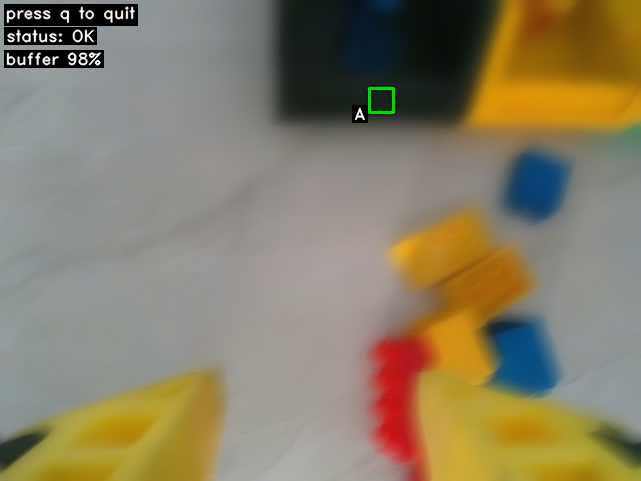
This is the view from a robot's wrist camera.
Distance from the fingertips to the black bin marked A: 19.2 cm.
